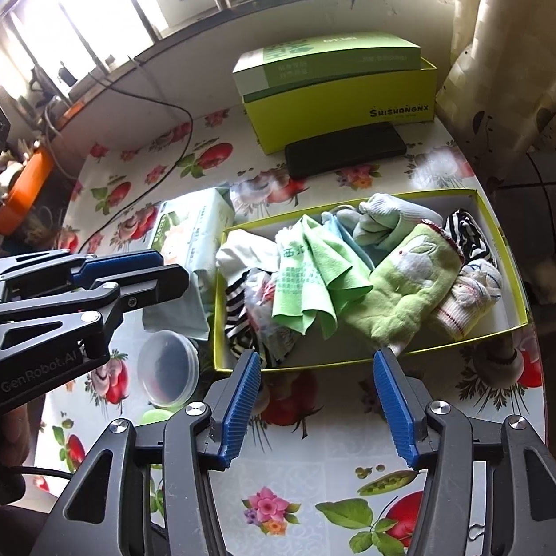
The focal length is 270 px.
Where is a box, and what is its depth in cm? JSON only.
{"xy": [292, 116], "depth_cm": 32.3}
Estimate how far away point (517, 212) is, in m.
0.431
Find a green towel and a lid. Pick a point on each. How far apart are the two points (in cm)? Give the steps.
Green towel: at (321, 274), depth ≈ 20.2 cm
Lid: at (168, 366), depth ≈ 21.0 cm
Difference across the image ≈ 15.7 cm
Depth difference = 21.0 − 20.2 = 0.8 cm
Straight-line distance = √(difference across the image² + depth difference²) = √(15.7² + 0.8²) = 15.7 cm
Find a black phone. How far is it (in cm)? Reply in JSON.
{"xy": [363, 144], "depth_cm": 33.5}
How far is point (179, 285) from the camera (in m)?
0.139
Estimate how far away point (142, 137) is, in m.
0.476
